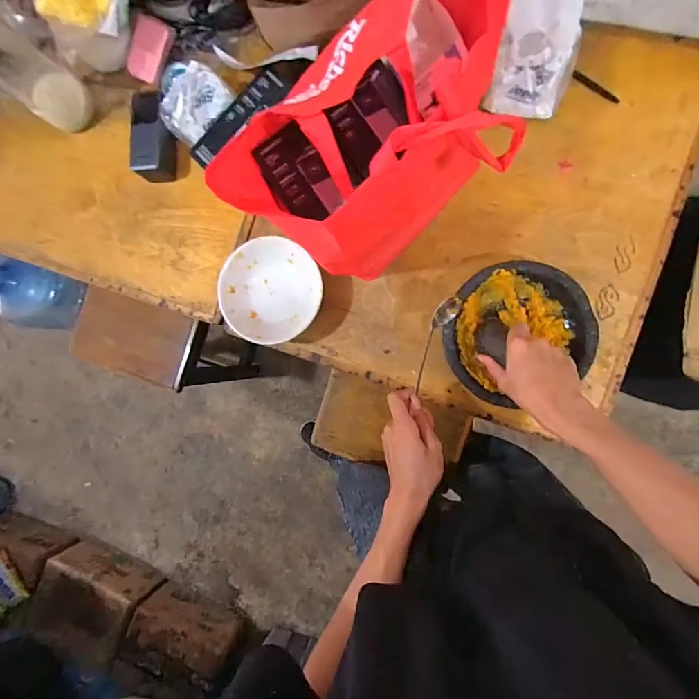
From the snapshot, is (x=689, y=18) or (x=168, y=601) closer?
(x=689, y=18)

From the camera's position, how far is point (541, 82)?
0.529m

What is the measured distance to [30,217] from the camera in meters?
0.695

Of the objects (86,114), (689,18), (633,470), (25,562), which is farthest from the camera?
(25,562)

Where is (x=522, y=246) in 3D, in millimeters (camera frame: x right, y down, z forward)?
(253, -151, 580)

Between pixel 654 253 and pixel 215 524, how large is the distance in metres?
1.405

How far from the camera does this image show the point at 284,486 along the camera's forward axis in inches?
54.29

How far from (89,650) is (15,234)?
1260 millimetres

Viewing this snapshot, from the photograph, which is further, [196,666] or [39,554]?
[39,554]

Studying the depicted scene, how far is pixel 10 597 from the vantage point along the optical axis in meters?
1.256

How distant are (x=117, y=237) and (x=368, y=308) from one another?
1.510 feet

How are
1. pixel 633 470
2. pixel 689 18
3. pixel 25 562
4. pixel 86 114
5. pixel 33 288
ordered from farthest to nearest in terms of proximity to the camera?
pixel 25 562 > pixel 33 288 > pixel 86 114 > pixel 689 18 > pixel 633 470

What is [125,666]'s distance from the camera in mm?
1216

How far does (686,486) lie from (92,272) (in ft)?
2.801

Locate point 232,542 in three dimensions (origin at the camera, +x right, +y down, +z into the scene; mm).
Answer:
(-398, 660, 1356)

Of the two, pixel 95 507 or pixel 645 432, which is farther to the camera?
pixel 95 507

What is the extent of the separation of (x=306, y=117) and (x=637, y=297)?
19.58 inches

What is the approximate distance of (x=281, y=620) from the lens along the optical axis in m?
1.287

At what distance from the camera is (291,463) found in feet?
4.526

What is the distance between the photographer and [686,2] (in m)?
0.522

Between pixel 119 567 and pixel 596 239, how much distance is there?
1.582 meters

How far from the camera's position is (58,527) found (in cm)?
145.9

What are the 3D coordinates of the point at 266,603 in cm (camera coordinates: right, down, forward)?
(-27.3, 84.1, 131.4)
